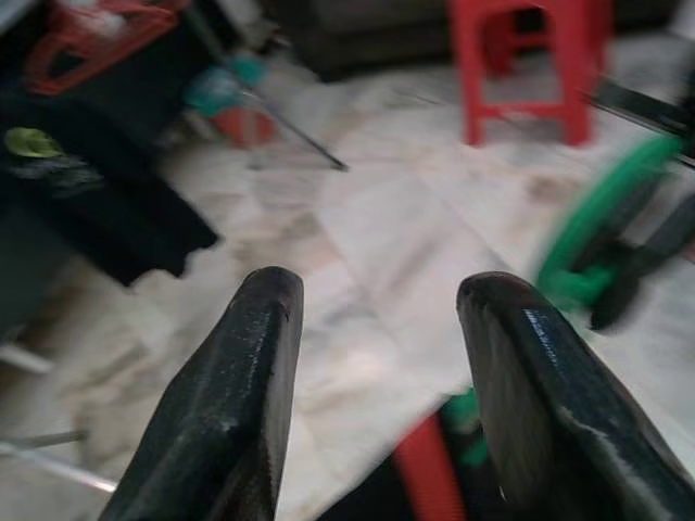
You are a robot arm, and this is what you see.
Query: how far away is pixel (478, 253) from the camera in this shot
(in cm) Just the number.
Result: 106.3
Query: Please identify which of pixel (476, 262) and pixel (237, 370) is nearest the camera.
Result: pixel (237, 370)
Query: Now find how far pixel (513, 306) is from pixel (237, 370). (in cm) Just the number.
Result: 4.7
